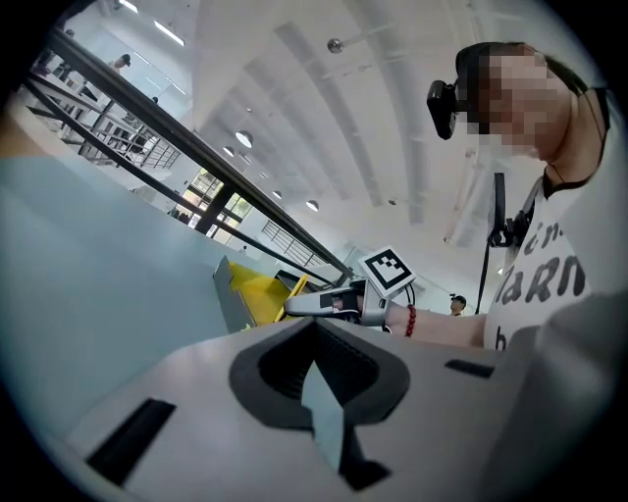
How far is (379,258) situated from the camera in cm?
19.8

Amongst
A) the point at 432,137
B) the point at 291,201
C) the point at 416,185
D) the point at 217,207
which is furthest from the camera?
the point at 291,201

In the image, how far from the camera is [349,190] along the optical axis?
4930 mm

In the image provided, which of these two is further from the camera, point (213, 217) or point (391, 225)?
point (391, 225)

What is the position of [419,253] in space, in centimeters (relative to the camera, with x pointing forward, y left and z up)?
(397.7, -323.6, -12.9)

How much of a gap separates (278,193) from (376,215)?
4.55m

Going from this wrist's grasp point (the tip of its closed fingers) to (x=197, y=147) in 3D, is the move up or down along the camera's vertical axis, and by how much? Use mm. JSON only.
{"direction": "up", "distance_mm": 435}

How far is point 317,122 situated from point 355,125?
0.98m

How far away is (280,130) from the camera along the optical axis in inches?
144.30

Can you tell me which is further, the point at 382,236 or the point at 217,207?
the point at 382,236

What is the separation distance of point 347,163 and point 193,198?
622.1 cm

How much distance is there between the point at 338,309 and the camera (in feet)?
0.61

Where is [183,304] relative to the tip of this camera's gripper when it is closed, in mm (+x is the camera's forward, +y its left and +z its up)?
(69, 208, -32)

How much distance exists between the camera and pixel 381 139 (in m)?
2.59

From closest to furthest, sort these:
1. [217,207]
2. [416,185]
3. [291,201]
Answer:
[217,207] → [416,185] → [291,201]

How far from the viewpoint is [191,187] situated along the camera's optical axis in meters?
4.92

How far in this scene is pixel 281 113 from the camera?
10.019ft

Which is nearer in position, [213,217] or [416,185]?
[213,217]

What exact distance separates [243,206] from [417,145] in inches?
264.81

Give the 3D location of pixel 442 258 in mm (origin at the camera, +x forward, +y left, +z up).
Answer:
(3594, -3809, -271)

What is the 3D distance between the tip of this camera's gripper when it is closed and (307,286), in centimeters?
40.4

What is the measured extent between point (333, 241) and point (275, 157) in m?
3.86

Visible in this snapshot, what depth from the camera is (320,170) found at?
15.354ft

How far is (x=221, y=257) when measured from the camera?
415 millimetres

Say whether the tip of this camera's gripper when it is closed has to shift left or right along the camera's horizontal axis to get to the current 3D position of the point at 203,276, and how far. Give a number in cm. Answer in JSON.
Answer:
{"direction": "left", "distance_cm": 24.5}

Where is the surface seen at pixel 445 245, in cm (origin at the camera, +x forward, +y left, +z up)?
(360.9, -399.6, 11.0)

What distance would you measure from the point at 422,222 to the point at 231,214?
7543mm
